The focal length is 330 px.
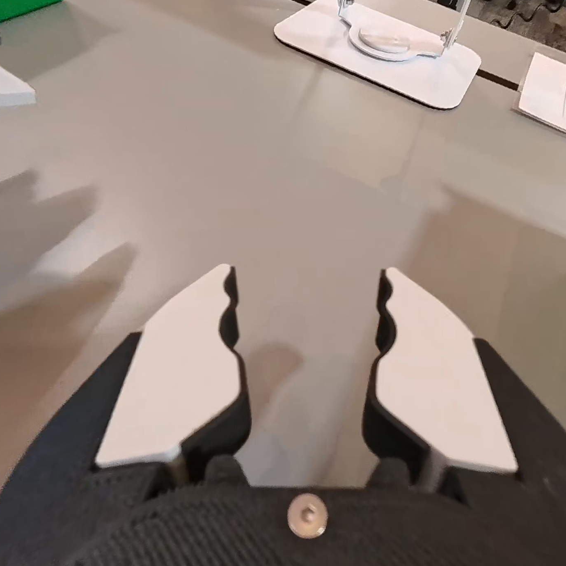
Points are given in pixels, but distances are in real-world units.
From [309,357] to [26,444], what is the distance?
136mm

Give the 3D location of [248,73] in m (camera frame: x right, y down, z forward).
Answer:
(-0.032, -0.208, 0.336)

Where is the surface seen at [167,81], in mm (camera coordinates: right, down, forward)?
(-102, -183, 315)

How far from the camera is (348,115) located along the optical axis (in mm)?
315

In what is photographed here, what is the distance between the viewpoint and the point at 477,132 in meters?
0.322

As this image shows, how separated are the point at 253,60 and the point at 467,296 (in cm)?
31.6

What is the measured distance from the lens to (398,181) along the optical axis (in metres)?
0.273

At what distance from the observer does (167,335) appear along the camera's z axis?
0.093 meters

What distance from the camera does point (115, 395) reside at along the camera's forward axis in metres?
0.077

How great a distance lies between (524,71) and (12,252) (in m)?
0.571

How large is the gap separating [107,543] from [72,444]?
24 mm

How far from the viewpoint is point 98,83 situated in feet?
0.997

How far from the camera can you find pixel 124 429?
0.069m

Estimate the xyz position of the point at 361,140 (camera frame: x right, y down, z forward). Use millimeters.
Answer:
(74, -129, 297)

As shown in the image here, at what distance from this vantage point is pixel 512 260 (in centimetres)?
23.7

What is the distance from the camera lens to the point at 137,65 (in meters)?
0.323

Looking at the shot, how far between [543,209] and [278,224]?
23.3cm
